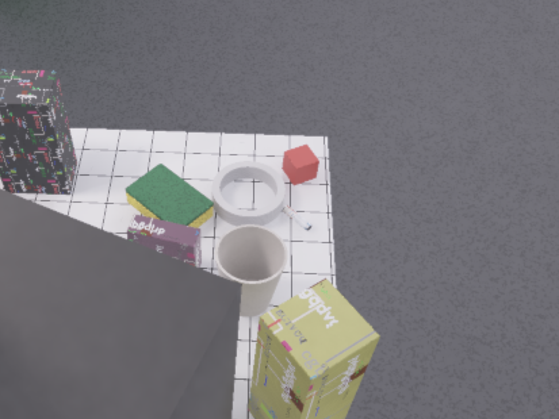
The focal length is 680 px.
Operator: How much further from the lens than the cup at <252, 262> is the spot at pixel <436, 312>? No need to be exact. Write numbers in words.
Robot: one hundred three centimetres
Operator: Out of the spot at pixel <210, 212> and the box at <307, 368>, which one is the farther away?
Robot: the spot at pixel <210, 212>
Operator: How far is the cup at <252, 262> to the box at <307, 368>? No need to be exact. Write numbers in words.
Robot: twenty-eight centimetres
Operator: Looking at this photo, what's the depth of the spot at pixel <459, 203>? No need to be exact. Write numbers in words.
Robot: two hundred nine centimetres
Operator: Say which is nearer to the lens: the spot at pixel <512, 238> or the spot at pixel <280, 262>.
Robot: the spot at pixel <280, 262>
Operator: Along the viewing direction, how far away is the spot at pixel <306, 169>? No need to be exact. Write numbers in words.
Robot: ninety-three centimetres
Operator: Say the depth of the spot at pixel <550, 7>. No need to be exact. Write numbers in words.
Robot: two hundred seventy-three centimetres
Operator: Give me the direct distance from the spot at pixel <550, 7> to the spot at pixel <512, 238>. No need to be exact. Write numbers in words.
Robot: one hundred thirteen centimetres
